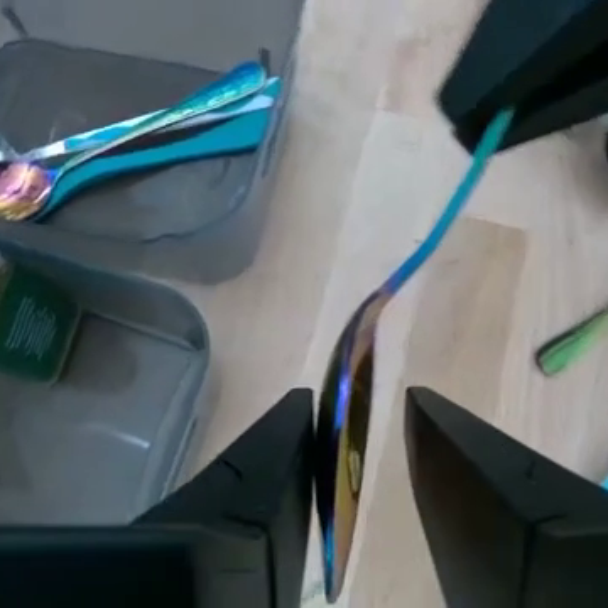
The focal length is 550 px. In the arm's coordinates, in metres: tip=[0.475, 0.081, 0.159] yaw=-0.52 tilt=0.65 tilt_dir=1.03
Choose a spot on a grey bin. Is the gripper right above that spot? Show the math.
Grey bin: at (125, 186)
Spot straight below the gripper: (355, 404)
Gap right in the picture: about -0.104 m
Gap up in the picture: about 0.135 m
Picture right, in the arm's axes = (cos(yaw), sin(yaw)) = (cos(-0.52), sin(-0.52)) = (0.868, -0.497)
Picture up, in the arm's axes = (-sin(yaw), cos(yaw)) = (0.497, 0.868)
Move = gap right * picture right + gap up * picture up = -0.104 * (0.868, -0.497) + 0.135 * (0.497, 0.868) = (-0.023, 0.169) m
New position = tip + move = (0.475, 0.081) + (-0.023, 0.169) = (0.452, 0.250) m
Length of the move = sqrt((-0.023)^2 + 0.169^2) = 0.171 m
Lined up (within 0.02 m)? 0.171 >= 0.02, so no
